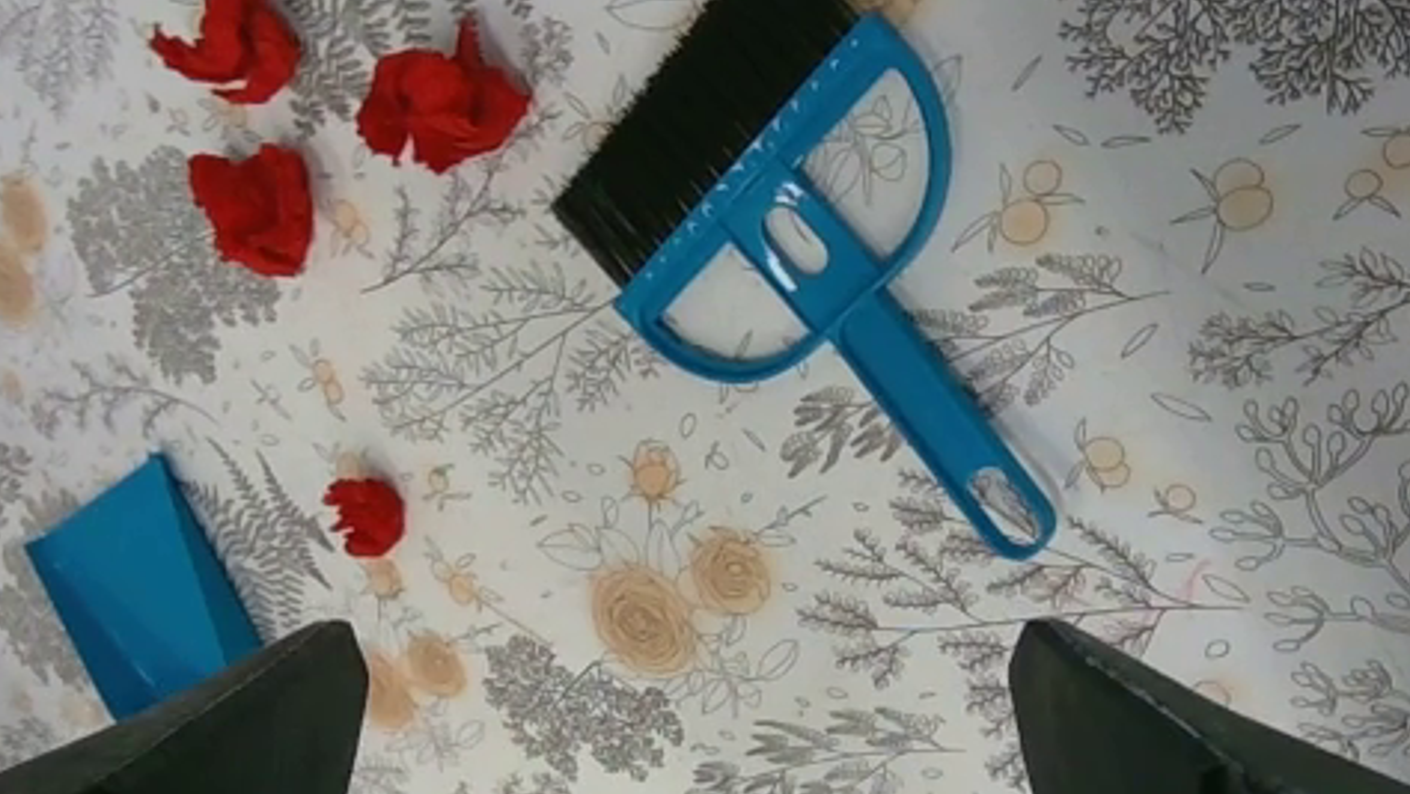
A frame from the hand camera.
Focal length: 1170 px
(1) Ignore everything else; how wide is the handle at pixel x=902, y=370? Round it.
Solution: 2 cm.
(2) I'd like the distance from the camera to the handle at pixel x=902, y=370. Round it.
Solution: 30 cm.
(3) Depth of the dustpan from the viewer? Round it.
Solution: 53 cm.
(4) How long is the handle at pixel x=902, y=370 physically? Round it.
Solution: 8 cm.
